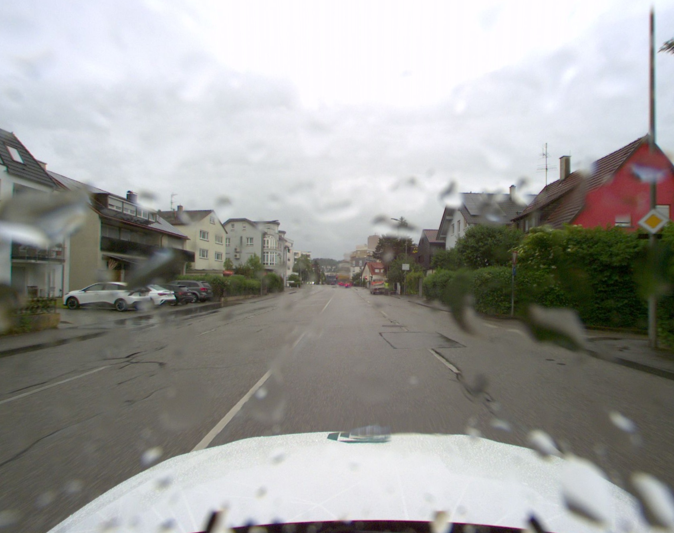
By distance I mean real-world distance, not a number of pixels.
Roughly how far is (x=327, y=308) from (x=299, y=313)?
3.28 m

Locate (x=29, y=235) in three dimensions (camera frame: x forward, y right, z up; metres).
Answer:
(27.81, -21.00, 2.04)

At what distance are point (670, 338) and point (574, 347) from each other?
226 cm

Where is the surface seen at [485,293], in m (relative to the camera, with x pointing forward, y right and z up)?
(19.69, 7.72, -1.40)

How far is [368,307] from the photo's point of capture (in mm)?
23713

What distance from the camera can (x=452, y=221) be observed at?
43.7 m

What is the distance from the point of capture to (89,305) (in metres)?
20.9

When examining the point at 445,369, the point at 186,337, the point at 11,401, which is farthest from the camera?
the point at 186,337

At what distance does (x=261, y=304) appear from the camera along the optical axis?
94.2ft

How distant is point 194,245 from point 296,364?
5214 cm

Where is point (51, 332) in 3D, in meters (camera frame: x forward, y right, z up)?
(12.20, -8.69, -2.01)

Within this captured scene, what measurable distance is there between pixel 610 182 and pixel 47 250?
3820cm

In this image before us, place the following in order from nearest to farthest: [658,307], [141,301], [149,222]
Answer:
[658,307] → [141,301] → [149,222]

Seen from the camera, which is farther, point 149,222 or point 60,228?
point 149,222

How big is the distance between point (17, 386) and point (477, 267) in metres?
20.5

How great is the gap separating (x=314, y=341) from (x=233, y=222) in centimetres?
6507

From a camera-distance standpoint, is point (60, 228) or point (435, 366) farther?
point (60, 228)

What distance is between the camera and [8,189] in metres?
27.7

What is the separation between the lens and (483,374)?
249 inches

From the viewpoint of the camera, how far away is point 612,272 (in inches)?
643

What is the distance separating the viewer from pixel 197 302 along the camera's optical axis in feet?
95.5

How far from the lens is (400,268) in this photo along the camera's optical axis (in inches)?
1996

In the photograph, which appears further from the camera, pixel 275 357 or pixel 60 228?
pixel 60 228
